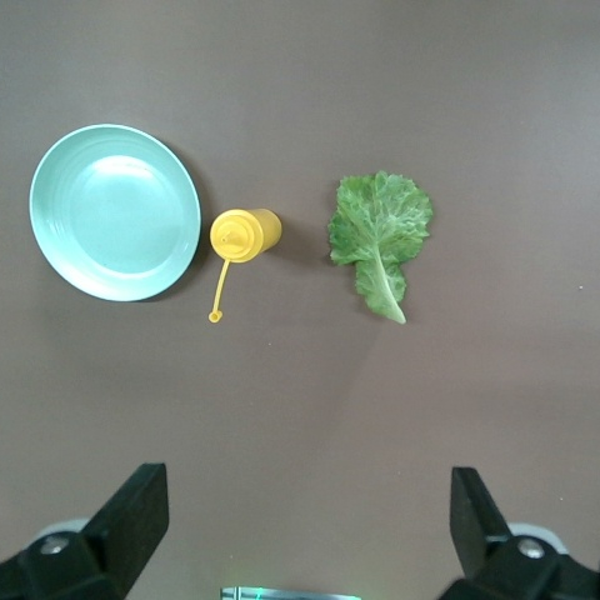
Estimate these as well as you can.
The lettuce is at a depth of 54.8 centimetres.
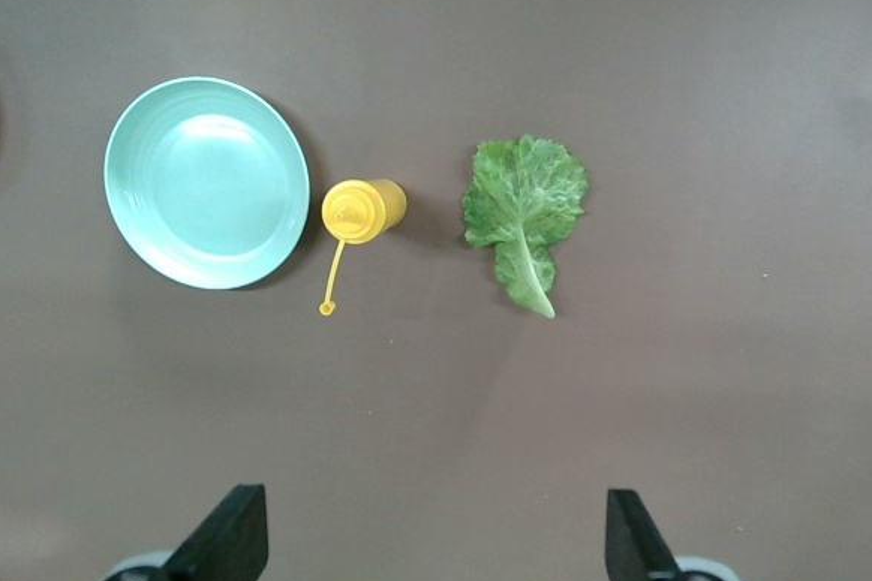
The green lettuce leaf is at a depth of 54.8 centimetres.
